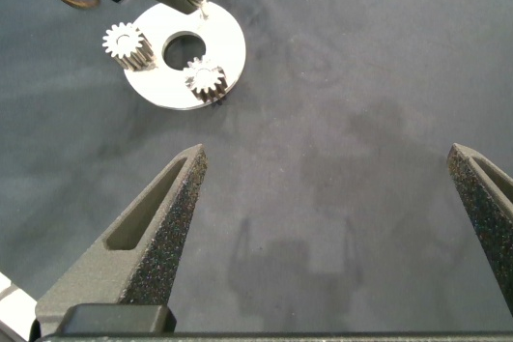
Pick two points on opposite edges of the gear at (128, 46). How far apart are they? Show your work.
True size ≈ 3.8 cm
Edge pixels: (116, 59), (141, 34)
Size in the image = sqrt((141 - 116)^2 + (59 - 34)^2) = 35 px
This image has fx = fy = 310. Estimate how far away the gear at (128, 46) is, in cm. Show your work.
Distance = focal length * true size / size in the image = 310 * 3.8 / 35 = 33.7 cm
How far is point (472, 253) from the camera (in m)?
0.33
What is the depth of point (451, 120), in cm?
35.5
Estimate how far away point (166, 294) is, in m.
0.09
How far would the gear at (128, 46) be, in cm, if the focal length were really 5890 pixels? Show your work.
Distance = focal length * true size / size in the image = 5890 * 3.8 / 35 = 639.5 cm
